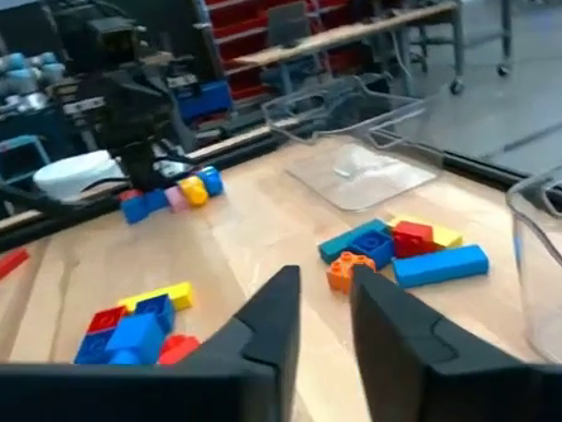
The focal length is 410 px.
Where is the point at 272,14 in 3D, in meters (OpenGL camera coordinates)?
(-0.092, 2.022, -4.194)

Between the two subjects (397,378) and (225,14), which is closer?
(397,378)

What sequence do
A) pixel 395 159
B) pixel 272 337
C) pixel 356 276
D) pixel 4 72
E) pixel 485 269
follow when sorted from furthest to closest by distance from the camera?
1. pixel 4 72
2. pixel 395 159
3. pixel 485 269
4. pixel 356 276
5. pixel 272 337

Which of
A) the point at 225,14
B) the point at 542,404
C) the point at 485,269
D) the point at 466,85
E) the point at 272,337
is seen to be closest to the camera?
the point at 542,404

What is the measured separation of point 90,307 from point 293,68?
13.413 ft

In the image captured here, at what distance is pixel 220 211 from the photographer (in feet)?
1.925

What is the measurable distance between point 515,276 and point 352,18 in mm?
4876

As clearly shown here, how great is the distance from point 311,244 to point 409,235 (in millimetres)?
115

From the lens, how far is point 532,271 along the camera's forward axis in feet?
0.887

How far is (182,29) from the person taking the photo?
434.3 centimetres

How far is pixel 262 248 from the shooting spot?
470mm

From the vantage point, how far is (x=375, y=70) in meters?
4.526

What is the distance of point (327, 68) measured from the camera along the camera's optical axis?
445.6 cm

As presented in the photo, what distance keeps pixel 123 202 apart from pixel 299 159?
28.9 centimetres

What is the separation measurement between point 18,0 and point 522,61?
478.1cm

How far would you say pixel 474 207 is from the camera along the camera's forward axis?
0.433m

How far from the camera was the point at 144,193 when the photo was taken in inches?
25.84

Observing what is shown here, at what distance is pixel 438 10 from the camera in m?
3.921

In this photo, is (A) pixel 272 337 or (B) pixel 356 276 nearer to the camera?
(A) pixel 272 337

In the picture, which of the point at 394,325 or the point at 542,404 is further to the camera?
the point at 394,325

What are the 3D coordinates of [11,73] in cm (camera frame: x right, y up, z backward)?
(-185.1, 94.3, -280.5)

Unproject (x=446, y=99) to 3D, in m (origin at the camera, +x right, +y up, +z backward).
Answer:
(1.401, 0.947, -3.438)
